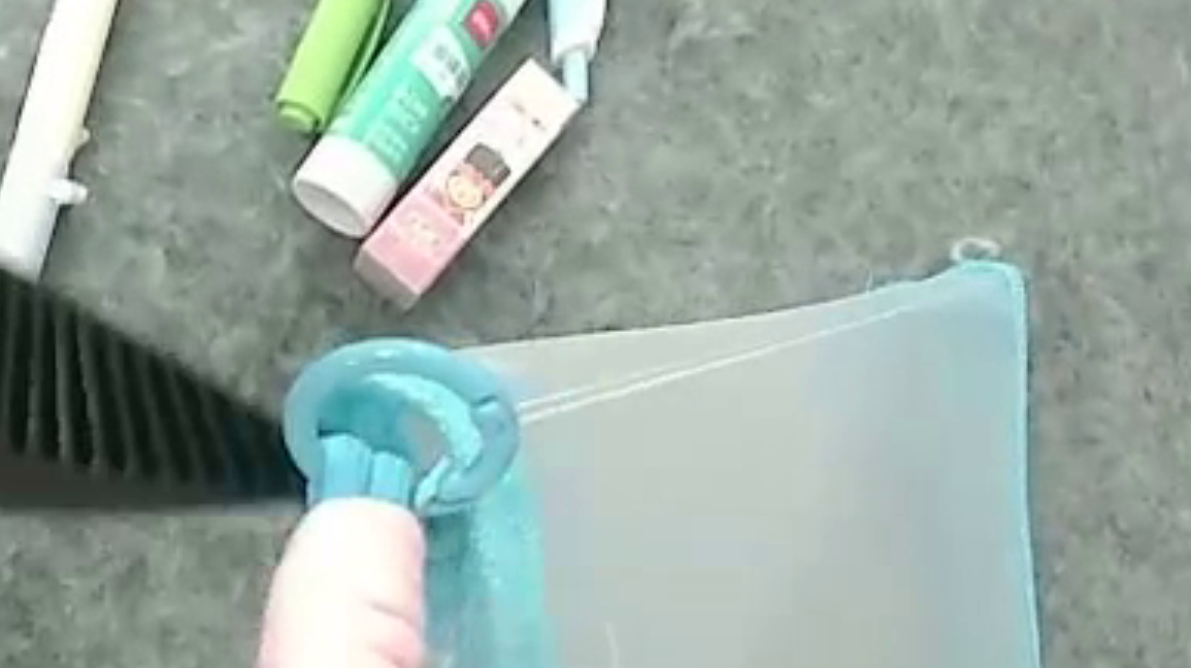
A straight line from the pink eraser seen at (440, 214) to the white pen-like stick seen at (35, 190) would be 8 centimeters long.
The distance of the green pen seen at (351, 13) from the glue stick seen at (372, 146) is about 3 centimeters.
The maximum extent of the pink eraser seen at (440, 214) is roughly 6 centimeters.
